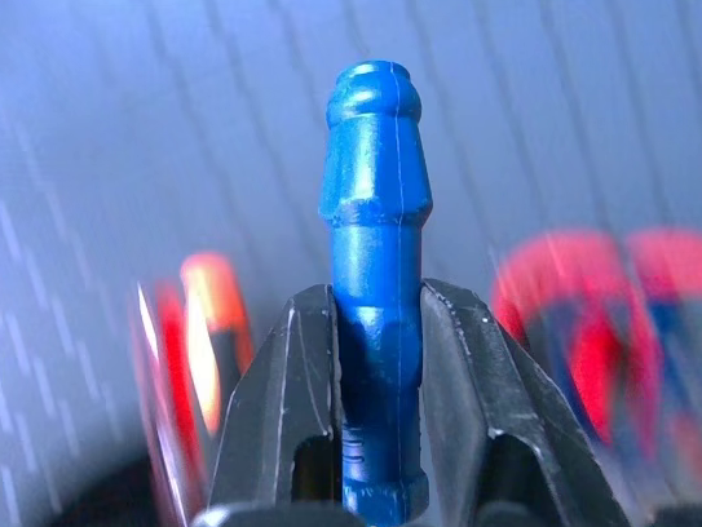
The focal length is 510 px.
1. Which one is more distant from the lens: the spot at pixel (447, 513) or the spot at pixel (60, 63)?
Looking at the spot at pixel (447, 513) and the spot at pixel (60, 63), the one further back is the spot at pixel (60, 63).
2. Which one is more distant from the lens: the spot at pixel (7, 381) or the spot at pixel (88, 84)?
Looking at the spot at pixel (7, 381) and the spot at pixel (88, 84), the one further back is the spot at pixel (7, 381).
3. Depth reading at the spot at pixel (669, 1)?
The depth of the spot at pixel (669, 1) is 197mm.
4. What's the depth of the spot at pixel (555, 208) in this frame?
The spot at pixel (555, 208) is at a depth of 218mm.
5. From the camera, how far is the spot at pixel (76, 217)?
From the lens, the spot at pixel (76, 217) is about 225mm away.
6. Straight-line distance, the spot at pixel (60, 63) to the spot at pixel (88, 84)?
Between the spot at pixel (60, 63) and the spot at pixel (88, 84), the distance is 14mm.
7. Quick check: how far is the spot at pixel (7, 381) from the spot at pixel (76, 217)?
The spot at pixel (76, 217) lies at a distance from the spot at pixel (7, 381) of about 96mm.
